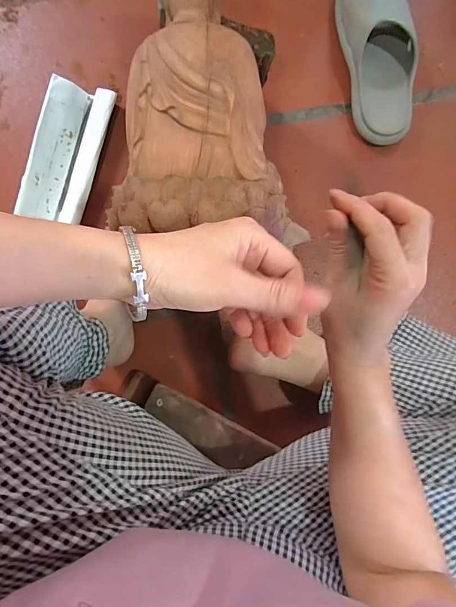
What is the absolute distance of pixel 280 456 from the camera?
45.5 centimetres

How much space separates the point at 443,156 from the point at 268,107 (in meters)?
0.28

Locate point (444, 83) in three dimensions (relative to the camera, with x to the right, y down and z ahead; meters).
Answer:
(0.336, -0.342, 0.602)

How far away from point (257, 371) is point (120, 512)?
0.27 meters

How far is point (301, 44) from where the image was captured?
2.000 ft

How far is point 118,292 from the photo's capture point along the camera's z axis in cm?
22.2

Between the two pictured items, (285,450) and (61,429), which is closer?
(61,429)

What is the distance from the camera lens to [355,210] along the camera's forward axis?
0.27 m

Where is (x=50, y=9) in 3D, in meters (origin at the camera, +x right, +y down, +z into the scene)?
(-0.280, -0.463, 0.596)

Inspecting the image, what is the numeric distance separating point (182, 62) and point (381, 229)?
0.28 meters

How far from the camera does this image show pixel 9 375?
253 mm

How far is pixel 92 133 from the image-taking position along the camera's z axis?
0.57 m

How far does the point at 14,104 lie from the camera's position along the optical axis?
59.2 centimetres

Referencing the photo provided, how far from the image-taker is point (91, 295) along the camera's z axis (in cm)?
21.9

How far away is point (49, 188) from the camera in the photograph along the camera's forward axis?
1.888ft

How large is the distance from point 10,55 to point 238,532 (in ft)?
2.40

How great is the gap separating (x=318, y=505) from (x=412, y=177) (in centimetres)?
48.6

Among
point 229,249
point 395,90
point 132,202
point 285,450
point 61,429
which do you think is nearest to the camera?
point 229,249

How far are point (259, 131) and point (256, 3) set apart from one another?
0.34 metres

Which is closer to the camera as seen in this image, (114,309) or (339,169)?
(114,309)

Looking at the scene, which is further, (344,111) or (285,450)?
(344,111)

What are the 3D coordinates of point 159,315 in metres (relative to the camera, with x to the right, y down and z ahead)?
(-0.103, 0.018, 0.581)

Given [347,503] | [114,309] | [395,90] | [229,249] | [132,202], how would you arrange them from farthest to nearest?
1. [395,90]
2. [114,309]
3. [132,202]
4. [347,503]
5. [229,249]
